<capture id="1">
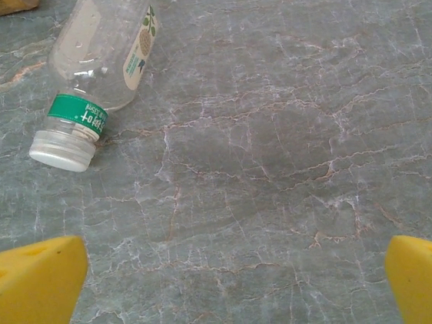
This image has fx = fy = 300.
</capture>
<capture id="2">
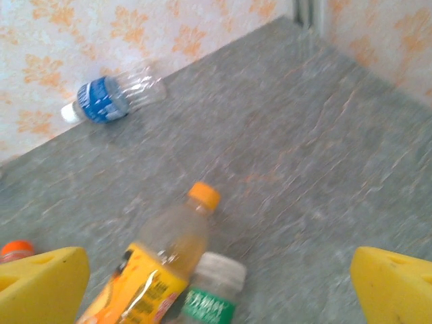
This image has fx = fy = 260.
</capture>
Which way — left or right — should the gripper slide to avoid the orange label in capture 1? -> right
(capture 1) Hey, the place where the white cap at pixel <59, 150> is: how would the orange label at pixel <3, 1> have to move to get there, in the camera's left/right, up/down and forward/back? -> right 10.0 centimeters, down 13.8 centimeters and back 7.9 centimeters
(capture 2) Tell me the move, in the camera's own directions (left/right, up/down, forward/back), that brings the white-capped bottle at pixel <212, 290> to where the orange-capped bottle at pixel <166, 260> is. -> left 3.9 centimeters, up 1.6 centimeters and forward 1.8 centimeters
